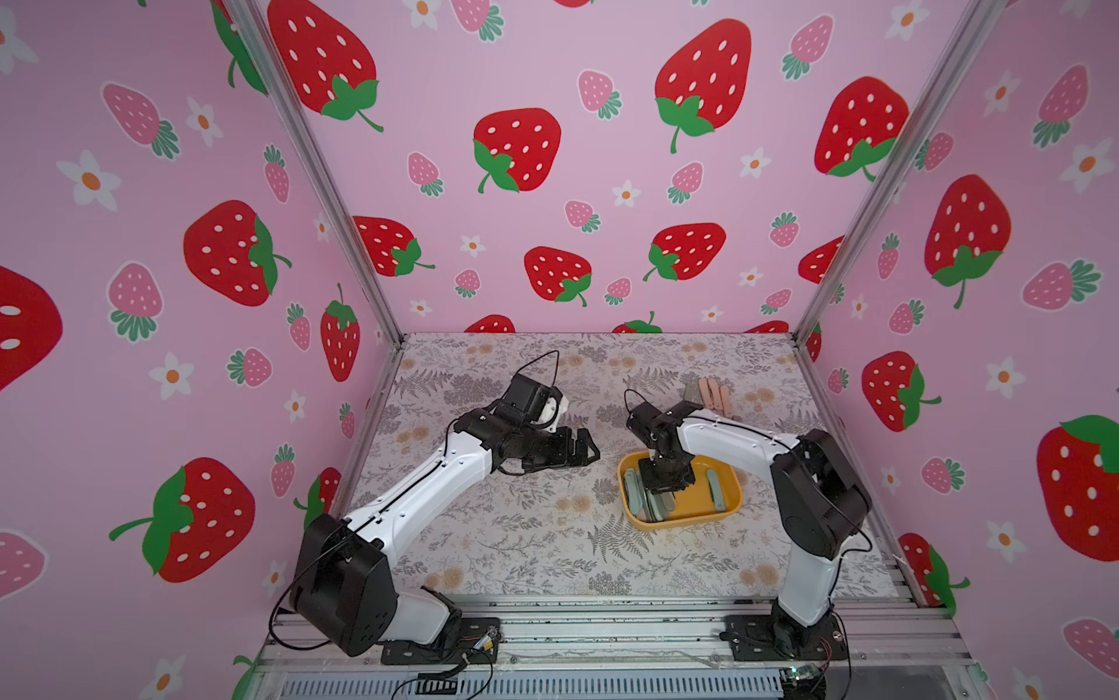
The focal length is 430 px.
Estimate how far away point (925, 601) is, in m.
0.839
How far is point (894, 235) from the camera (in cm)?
91.7
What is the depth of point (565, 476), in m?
0.961
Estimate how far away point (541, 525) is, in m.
0.892
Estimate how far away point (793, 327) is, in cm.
126.7
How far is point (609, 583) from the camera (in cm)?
82.0
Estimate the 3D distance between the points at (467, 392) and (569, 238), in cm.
46.9
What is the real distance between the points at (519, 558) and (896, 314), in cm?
93.8
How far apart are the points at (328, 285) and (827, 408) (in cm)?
128.1
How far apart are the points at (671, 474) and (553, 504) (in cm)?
27.4
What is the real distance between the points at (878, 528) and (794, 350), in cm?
51.1
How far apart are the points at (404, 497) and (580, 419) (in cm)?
61.3
